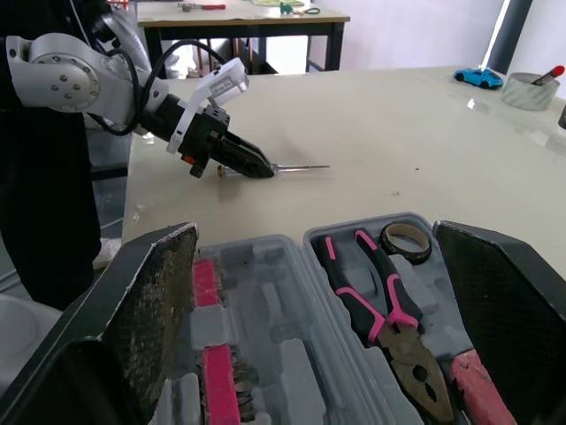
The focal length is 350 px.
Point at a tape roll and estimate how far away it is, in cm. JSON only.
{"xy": [398, 229], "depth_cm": 31.0}
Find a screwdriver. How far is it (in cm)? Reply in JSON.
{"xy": [225, 172], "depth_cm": 41.1}
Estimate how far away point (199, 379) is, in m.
0.203
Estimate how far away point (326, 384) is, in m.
0.203
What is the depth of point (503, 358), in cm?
7.0
